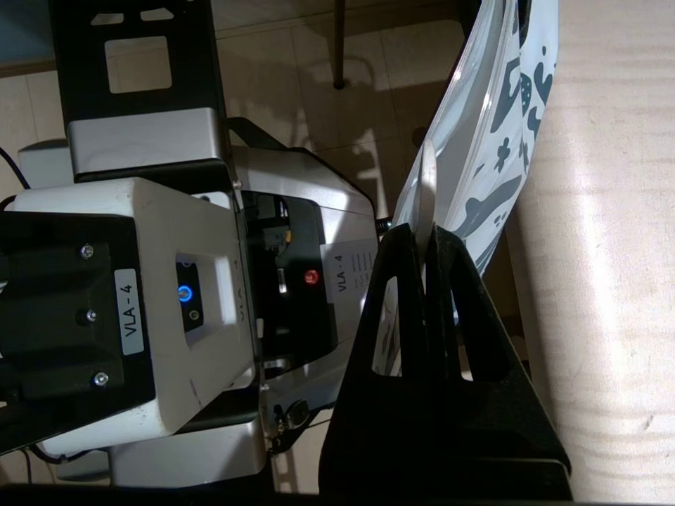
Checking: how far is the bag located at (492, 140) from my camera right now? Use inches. The depth is 5.8 inches.
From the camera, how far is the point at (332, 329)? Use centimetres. The depth is 77.7 centimetres.
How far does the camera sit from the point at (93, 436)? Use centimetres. Approximately 22.9 centimetres.
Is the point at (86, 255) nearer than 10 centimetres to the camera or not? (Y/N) N
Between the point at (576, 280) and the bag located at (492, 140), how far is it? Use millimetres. Straight line: 165 millimetres.
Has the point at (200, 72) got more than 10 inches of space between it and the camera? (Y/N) Y
